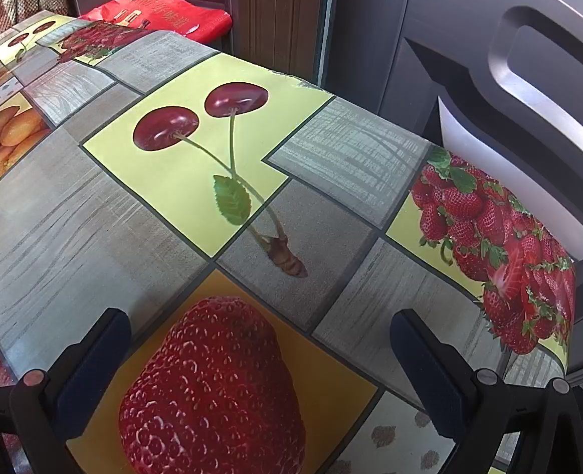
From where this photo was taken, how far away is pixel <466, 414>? 2.3 in
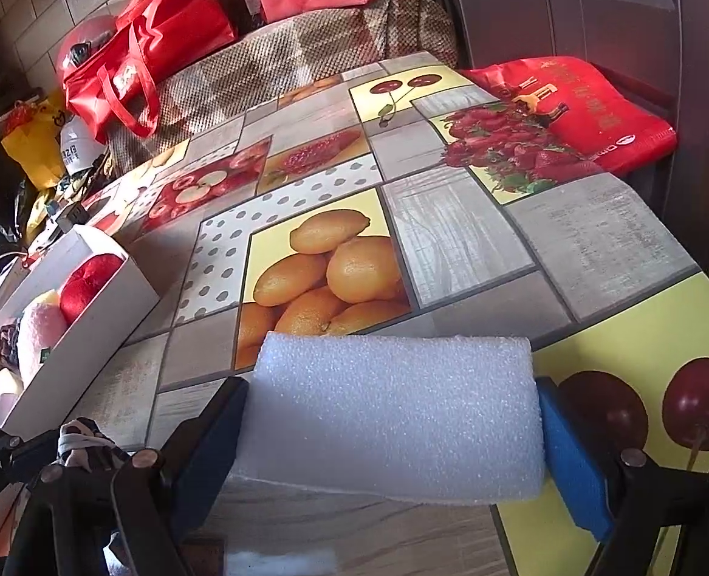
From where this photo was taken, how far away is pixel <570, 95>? 17.1 in
